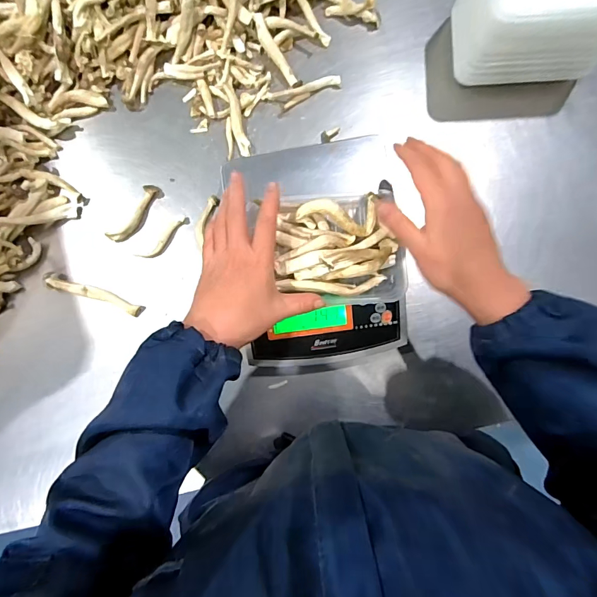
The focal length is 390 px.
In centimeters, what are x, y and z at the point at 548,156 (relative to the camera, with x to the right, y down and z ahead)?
(31.5, -17.9, 52.3)

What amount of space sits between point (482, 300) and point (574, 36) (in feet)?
1.093

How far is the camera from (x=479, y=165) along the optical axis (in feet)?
1.723

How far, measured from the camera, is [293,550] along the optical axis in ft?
0.620

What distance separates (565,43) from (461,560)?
52.0cm

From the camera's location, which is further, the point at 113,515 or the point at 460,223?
the point at 460,223

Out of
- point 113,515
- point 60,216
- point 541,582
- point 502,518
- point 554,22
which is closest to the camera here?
point 541,582

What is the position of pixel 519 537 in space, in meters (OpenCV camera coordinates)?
(0.103, 0.113, 0.185)

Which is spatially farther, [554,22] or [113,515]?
[554,22]

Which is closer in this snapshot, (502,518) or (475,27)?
(502,518)

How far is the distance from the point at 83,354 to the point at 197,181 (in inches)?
10.82

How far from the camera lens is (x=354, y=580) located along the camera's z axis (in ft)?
0.584

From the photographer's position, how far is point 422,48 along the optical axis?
0.544 m

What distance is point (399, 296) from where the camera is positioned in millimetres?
442

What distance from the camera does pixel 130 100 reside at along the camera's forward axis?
51.3 centimetres

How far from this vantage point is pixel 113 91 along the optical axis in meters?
0.530

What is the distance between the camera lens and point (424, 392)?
1.619 ft

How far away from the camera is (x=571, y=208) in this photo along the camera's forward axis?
1.712ft

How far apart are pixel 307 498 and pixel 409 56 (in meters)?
0.566

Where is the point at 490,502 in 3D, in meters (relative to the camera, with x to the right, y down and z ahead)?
(0.099, 0.107, 0.205)

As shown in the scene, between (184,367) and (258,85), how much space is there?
417mm

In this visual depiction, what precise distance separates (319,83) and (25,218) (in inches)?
16.52

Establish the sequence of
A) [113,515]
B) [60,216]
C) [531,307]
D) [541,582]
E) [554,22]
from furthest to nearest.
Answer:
[60,216] > [554,22] > [531,307] > [113,515] > [541,582]
